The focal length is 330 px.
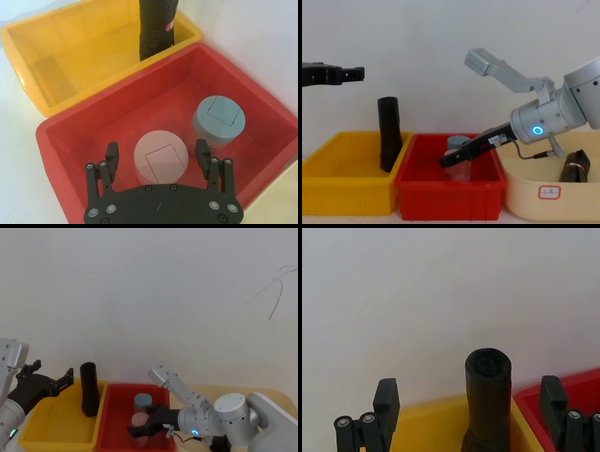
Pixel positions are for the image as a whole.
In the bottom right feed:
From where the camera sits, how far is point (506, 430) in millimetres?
327

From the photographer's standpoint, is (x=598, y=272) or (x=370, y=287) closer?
(x=370, y=287)

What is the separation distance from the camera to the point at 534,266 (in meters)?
0.336

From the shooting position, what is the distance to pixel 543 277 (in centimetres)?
34.5

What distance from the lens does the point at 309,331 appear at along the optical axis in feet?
1.006

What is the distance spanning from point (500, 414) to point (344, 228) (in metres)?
0.210

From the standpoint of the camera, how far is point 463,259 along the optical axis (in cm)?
31.3

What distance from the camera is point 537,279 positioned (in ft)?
1.129

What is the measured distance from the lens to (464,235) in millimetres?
303

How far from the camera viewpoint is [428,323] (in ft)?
1.090

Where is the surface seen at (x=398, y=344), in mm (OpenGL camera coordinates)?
(-53, -5, -339)

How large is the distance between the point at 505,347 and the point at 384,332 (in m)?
0.135

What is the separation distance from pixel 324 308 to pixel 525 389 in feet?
0.817

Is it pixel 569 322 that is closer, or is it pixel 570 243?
pixel 570 243

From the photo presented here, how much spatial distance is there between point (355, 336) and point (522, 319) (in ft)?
0.576

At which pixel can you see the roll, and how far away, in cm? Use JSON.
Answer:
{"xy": [488, 399], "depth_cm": 29.5}

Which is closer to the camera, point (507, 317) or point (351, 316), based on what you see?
point (351, 316)

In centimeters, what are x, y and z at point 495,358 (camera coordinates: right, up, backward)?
(4.1, -1.7, -30.6)
